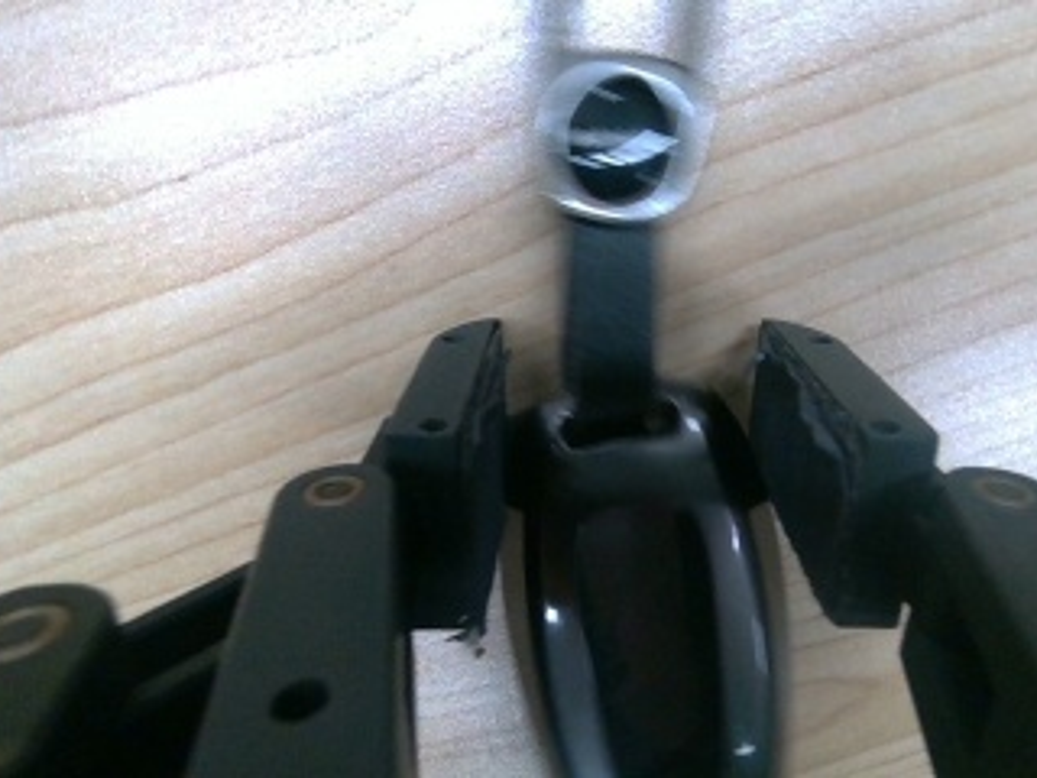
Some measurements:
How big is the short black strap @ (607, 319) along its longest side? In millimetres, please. Approximately 25 mm.
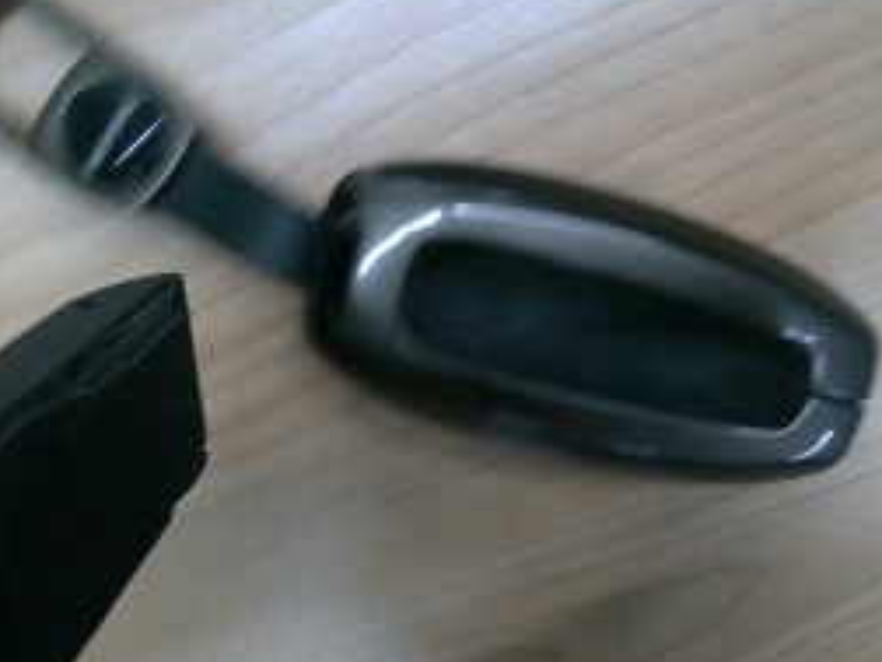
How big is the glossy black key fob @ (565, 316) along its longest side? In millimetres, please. Approximately 87 mm.
